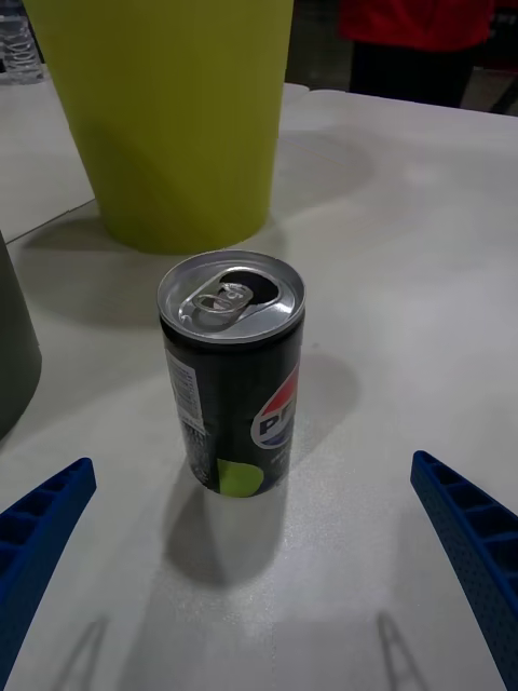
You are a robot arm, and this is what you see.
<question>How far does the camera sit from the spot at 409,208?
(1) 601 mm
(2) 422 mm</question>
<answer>(2)</answer>
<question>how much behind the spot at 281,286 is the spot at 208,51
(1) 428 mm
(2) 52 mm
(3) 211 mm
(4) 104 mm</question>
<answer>(4)</answer>
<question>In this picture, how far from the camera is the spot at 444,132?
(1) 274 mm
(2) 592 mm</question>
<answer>(2)</answer>
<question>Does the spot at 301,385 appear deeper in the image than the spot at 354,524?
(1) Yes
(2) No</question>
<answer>(1)</answer>
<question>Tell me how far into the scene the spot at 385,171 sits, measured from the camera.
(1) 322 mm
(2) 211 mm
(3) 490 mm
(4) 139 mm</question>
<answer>(3)</answer>
